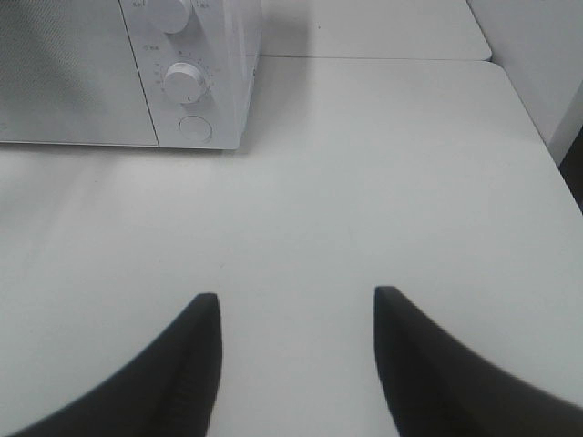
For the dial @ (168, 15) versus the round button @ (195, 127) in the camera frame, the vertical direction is up.
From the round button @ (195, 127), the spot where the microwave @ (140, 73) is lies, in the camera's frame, 0.043 m to the left, 0.046 m up and 0.048 m back.
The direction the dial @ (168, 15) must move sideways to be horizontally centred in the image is right.
